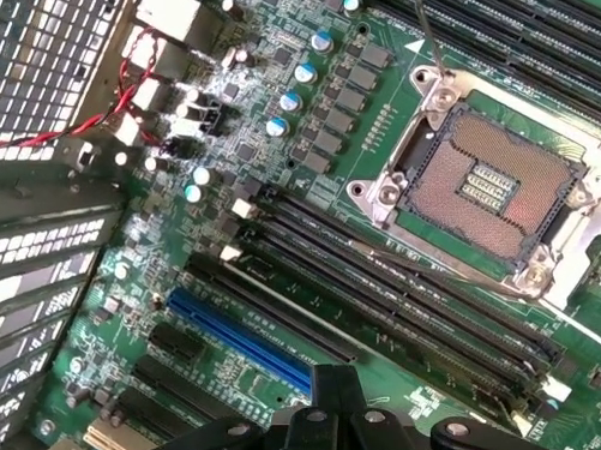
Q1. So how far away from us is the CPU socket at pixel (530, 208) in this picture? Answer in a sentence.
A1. The distance between the lens and the CPU socket at pixel (530, 208) is 19.7 cm.

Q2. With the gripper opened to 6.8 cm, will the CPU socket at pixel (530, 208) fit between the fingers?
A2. Nope

